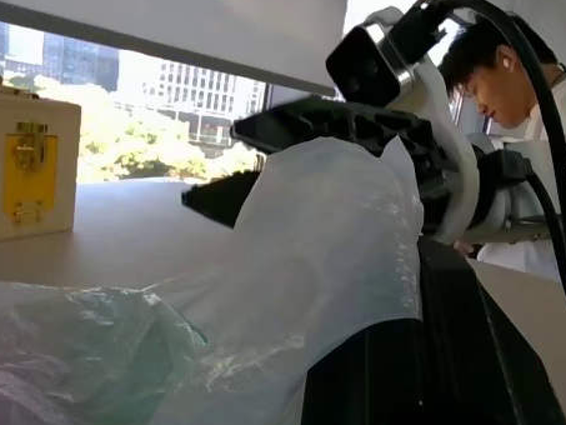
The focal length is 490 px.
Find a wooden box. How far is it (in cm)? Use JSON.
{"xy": [16, 140], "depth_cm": 45.0}
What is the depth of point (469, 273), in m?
0.075
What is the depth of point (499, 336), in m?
0.065
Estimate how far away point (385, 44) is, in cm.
22.0
